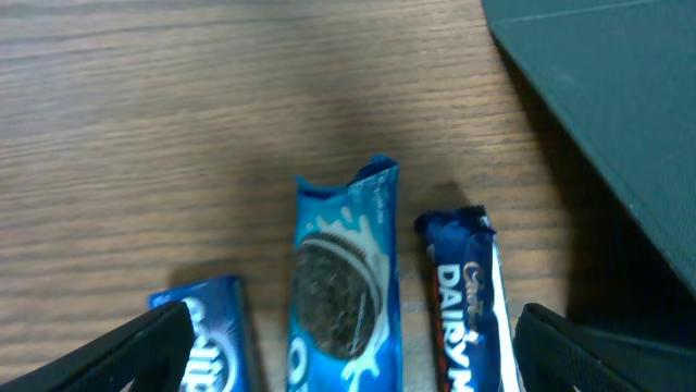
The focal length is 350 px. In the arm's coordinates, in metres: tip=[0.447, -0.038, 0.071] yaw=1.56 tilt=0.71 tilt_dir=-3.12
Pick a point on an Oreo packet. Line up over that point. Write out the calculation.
Oreo packet: pixel (343, 294)
Going straight down, the gripper lands at: (350, 312)
Gap right in the picture: about -0.003 m
Gap up in the picture: about 0.006 m
Picture right, in the arm's axes = (cos(yaw), sin(yaw)) = (cos(1.56), sin(1.56)) = (0.011, 1.000)
Picture up, in the arm's axes = (-sin(yaw), cos(yaw)) = (-1.000, 0.011)
Move = gap right * picture right + gap up * picture up = -0.003 * (0.011, 1.000) + 0.006 * (-1.000, 0.011) = (-0.006, -0.003) m
Target = tip + move = (0.447, -0.038) + (-0.006, -0.003) = (0.441, -0.041) m
Distance to move = sqrt((-0.006)^2 + (-0.003)^2) = 0.007 m
Already lined up (within 0.02 m)? 0.007 < 0.02, so yes
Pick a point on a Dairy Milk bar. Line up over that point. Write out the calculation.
Dairy Milk bar: pixel (468, 305)
Going straight down, the gripper lands at: (350, 312)
Gap right in the picture: about 0.048 m
Gap up in the picture: about 0.002 m
Picture right, in the arm's axes = (cos(yaw), sin(yaw)) = (cos(1.56), sin(1.56)) = (0.011, 1.000)
Picture up, in the arm's axes = (-sin(yaw), cos(yaw)) = (-1.000, 0.011)
Move = gap right * picture right + gap up * picture up = 0.048 * (0.011, 1.000) + 0.002 * (-1.000, 0.011) = (-0.001, 0.048) m
Target = tip + move = (0.447, -0.038) + (-0.001, 0.048) = (0.446, 0.010) m
Distance to move = sqrt((-0.001)^2 + 0.048^2) = 0.048 m
Already lined up (within 0.02 m)? 0.048 >= 0.02, so no
